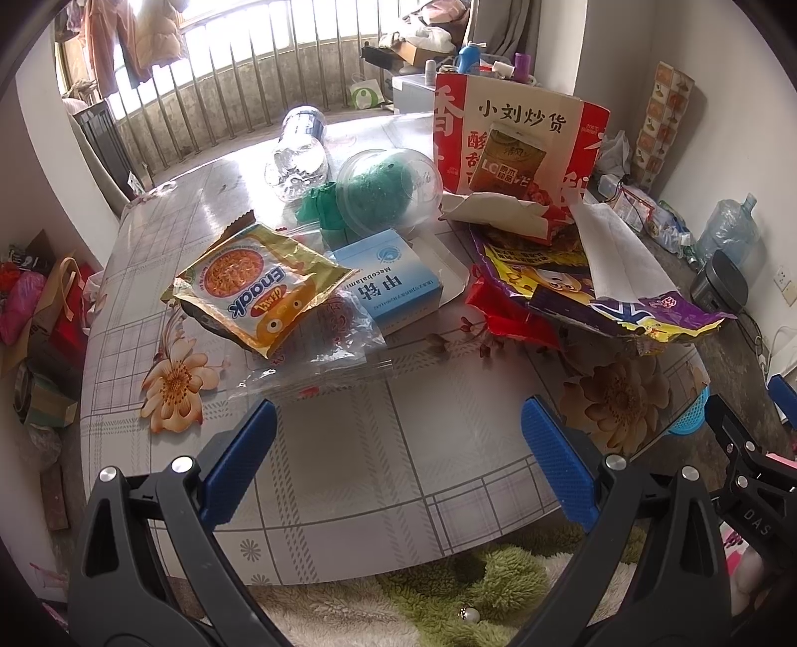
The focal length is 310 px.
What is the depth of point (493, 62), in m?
0.951
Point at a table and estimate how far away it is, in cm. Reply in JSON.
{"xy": [348, 497], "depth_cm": 15.3}
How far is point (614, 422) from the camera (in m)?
0.169
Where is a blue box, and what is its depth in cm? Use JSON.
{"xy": [393, 278], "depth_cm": 20.7}
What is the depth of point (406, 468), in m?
0.163
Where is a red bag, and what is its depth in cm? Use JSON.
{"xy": [570, 144], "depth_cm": 22.9}
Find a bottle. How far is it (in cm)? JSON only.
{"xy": [298, 149], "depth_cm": 27.8}
